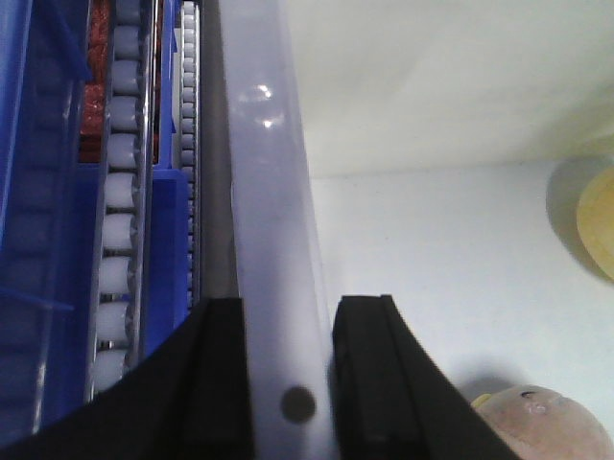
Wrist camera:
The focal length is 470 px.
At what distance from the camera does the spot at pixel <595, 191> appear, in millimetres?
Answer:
Approximately 330 mm.
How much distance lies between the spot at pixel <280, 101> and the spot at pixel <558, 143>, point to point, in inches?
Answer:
Approximately 12.1 in.
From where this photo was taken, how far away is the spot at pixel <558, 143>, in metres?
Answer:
Approximately 0.344 m.
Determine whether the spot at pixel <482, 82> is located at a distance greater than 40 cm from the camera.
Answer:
No.
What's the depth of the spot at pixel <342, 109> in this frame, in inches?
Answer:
Approximately 10.5 in.
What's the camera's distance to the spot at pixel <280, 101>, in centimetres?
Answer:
Approximately 10.5 cm.
